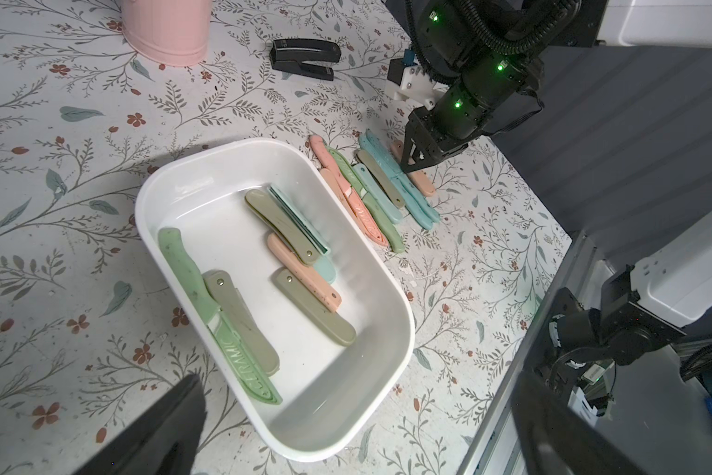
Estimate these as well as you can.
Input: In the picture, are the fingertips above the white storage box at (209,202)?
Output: no
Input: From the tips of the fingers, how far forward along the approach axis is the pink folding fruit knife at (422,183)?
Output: 39.4 centimeters
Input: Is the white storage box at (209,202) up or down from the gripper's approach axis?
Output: down
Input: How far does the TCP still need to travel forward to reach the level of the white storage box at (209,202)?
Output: 23.3 centimeters
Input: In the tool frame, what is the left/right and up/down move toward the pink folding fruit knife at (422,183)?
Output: 10.4 centimeters right / 9.9 centimeters down
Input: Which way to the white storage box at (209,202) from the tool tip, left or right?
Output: left
